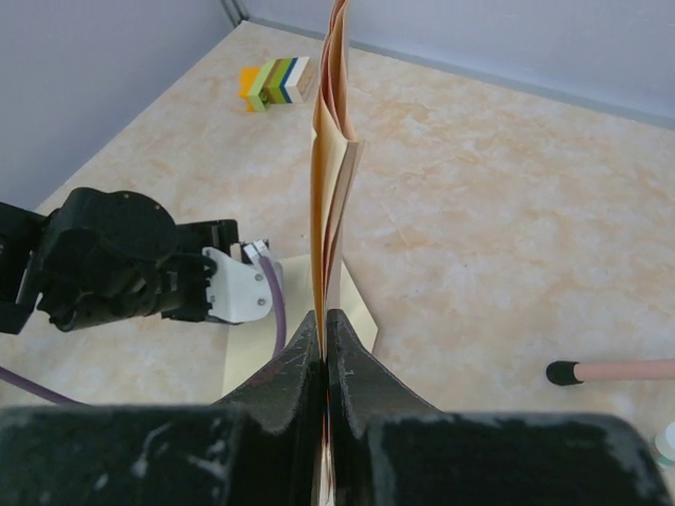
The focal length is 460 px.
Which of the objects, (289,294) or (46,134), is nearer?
(289,294)

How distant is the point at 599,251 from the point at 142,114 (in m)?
0.726

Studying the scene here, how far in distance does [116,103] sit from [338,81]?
83.0 cm

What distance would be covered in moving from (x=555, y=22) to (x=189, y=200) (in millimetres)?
500

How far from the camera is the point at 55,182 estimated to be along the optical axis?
31.50 inches

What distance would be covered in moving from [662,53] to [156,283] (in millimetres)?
524

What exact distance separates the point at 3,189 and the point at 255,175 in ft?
1.503

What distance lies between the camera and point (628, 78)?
49.5cm

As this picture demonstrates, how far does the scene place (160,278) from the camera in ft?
1.163

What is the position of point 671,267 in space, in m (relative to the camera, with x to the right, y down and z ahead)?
(0.295, 0.013, 0.398)

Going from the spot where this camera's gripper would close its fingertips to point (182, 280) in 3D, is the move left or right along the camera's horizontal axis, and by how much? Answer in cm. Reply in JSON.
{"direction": "left", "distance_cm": 12.5}

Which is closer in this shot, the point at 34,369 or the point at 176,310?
the point at 176,310

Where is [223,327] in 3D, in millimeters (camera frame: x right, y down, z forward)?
(-126, 82, 504)

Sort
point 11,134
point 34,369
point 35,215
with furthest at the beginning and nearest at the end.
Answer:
point 11,134
point 34,369
point 35,215

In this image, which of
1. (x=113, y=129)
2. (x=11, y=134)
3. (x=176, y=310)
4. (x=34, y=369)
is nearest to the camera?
(x=176, y=310)

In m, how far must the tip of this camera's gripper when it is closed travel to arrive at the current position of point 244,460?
0.113

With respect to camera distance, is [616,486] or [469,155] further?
[469,155]

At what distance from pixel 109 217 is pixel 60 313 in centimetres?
9.1

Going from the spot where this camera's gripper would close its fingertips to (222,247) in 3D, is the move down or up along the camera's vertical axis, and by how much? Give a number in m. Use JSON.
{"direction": "up", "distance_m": 0.026}

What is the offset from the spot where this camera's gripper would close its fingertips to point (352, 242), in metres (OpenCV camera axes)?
(0.021, -0.033, 0.364)

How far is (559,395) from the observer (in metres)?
0.370

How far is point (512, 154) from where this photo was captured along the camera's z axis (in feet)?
1.685

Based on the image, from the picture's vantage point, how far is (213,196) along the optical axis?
2.039ft

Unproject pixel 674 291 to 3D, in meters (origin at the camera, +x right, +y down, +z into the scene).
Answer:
(0.289, 0.033, 0.386)

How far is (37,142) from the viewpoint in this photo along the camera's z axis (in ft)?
2.473

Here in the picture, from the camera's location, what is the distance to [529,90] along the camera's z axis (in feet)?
1.851

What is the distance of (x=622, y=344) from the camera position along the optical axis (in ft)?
1.234
